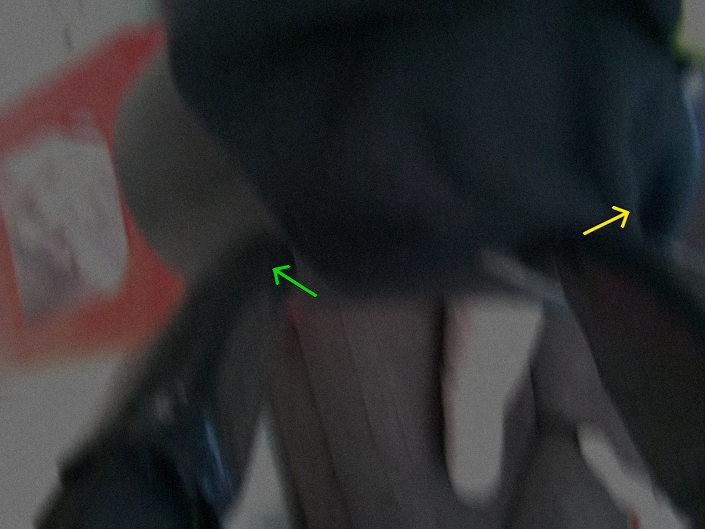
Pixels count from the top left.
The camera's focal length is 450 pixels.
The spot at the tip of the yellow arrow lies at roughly 10 cm from the camera.
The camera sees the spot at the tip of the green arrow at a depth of 9 cm.
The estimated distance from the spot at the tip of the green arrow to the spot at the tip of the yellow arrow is 8 cm.
